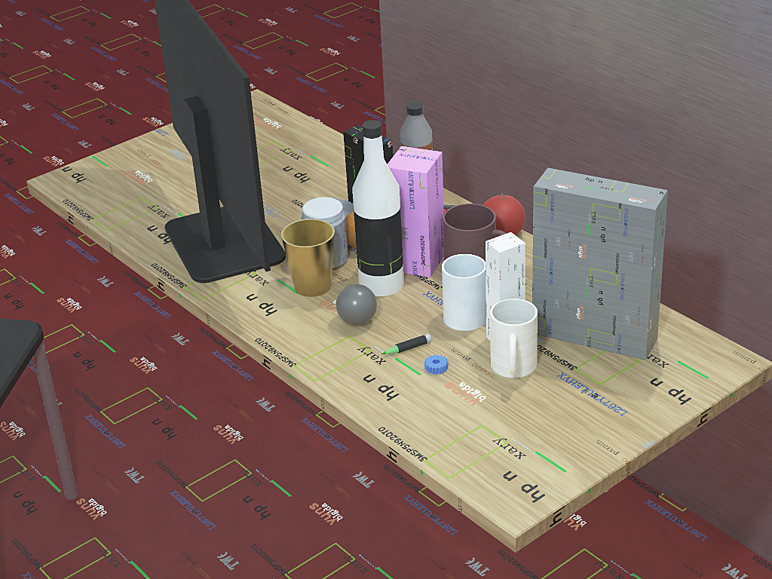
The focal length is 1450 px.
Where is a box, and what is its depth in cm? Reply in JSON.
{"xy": [420, 208], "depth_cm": 237.5}
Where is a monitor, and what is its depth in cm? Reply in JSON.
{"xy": [214, 151], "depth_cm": 242.8}
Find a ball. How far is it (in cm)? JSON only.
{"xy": [356, 304], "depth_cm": 229.8}
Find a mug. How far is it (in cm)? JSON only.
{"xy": [513, 338], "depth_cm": 214.8}
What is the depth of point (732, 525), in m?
3.00
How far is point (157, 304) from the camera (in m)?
3.83
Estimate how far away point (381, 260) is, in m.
2.37
